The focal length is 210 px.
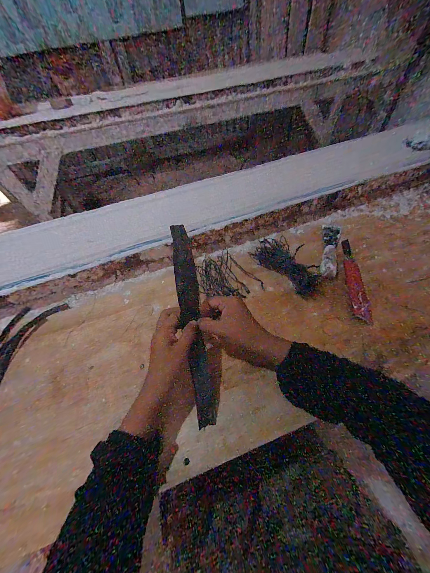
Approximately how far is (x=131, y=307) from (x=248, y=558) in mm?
386

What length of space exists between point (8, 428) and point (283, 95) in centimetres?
147.9

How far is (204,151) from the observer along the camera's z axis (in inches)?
44.98

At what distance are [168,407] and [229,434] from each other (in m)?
0.099

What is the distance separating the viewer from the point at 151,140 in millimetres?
1097

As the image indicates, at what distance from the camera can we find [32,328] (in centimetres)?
41.5

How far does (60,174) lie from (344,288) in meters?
1.309

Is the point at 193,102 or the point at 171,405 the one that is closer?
the point at 171,405

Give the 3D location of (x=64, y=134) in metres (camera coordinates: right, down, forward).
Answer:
(-0.671, -0.681, 0.952)

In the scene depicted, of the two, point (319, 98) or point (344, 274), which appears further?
point (319, 98)

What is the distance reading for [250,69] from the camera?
1066 mm

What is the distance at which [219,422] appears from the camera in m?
0.319

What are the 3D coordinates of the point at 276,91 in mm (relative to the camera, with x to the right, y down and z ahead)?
(298, -946, 1032)

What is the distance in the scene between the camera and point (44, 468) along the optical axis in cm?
29.7

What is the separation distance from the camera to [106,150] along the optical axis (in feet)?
3.488

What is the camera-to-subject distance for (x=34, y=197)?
3.540 feet

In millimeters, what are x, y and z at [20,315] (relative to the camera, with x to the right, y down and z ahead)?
(-389, 58, 425)

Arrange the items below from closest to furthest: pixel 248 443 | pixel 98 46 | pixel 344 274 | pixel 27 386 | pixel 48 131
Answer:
pixel 248 443, pixel 27 386, pixel 344 274, pixel 48 131, pixel 98 46

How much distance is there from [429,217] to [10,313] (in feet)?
3.120

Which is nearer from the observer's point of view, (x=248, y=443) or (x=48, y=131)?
(x=248, y=443)

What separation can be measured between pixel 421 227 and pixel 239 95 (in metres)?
1.070

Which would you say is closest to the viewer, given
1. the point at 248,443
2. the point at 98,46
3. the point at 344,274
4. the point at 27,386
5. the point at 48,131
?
the point at 248,443

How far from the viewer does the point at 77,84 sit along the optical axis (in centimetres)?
106.4
